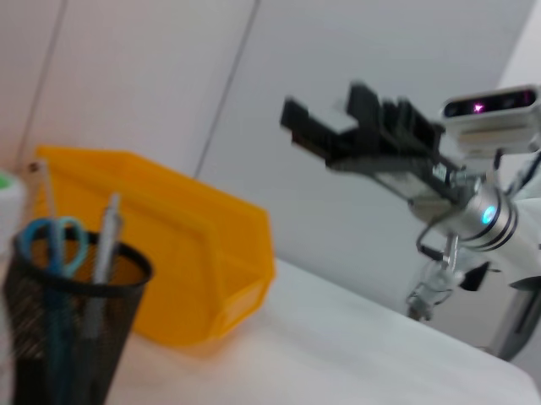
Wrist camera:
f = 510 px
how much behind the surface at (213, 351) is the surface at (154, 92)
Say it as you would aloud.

twenty-one centimetres

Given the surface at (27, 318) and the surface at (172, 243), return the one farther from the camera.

the surface at (172, 243)

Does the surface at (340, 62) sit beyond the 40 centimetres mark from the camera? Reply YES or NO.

YES

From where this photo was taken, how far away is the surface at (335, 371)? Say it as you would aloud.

fifty-two centimetres

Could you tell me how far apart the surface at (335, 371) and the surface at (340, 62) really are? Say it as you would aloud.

fifty centimetres

